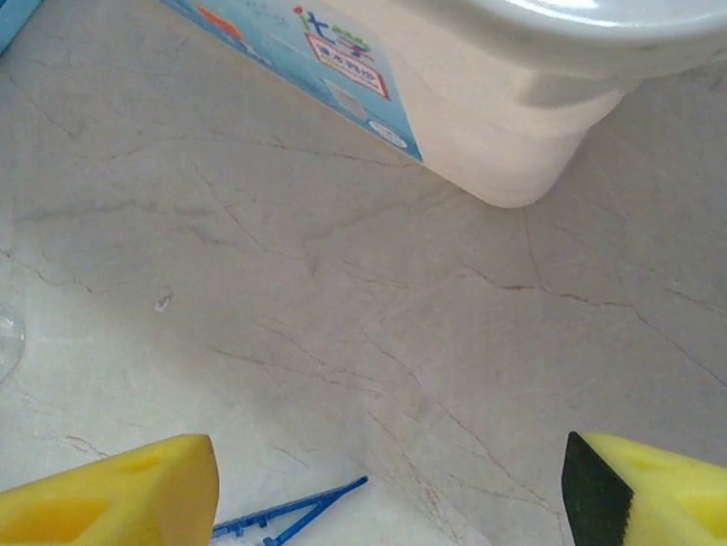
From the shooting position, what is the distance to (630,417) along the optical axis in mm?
214

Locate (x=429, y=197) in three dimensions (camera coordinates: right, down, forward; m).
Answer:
(0.029, -0.034, 0.244)

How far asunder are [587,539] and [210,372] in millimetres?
193

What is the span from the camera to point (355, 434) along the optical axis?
0.232m

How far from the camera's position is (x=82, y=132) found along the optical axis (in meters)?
0.283

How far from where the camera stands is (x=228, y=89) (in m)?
0.273

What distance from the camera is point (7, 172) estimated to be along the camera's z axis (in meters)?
0.287

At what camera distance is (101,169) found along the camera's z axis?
10.91 inches

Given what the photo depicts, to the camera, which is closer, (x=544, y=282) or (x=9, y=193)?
(x=544, y=282)

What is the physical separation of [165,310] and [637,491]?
227mm

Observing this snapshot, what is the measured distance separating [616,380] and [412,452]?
0.086 m

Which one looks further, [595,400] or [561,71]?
[595,400]

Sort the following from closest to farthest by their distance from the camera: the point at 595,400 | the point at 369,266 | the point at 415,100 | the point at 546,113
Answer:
the point at 546,113 → the point at 415,100 → the point at 595,400 → the point at 369,266

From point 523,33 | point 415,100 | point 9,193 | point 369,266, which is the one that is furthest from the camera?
point 9,193

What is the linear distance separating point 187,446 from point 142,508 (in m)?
0.016

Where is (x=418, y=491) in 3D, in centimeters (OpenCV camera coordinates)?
(2.2, 8.8, 22.3)

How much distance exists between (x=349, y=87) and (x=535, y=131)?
81mm

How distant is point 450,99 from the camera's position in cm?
14.1

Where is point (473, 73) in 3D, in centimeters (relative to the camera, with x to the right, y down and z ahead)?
(2.4, -4.3, 11.8)

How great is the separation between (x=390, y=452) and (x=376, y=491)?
16 millimetres

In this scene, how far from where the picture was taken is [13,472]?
25.6 centimetres

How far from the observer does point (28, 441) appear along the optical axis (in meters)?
0.258

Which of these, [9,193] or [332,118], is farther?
[9,193]
